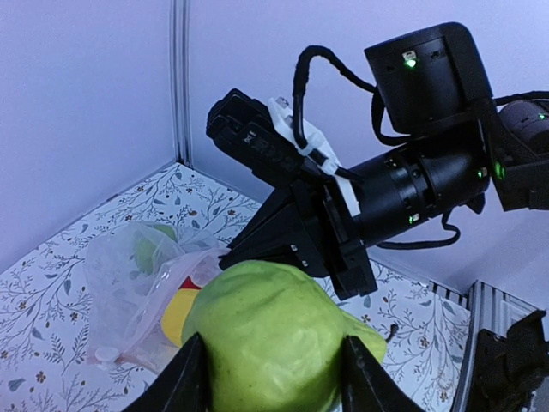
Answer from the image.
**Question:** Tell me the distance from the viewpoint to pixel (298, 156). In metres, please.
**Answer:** 0.14

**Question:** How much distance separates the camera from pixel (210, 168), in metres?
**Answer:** 0.71

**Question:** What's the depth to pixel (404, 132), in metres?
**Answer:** 0.17

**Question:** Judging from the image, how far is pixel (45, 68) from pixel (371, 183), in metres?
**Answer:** 0.50

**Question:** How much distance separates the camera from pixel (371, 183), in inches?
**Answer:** 7

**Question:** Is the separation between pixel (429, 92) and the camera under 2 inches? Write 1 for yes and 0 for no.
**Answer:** 0

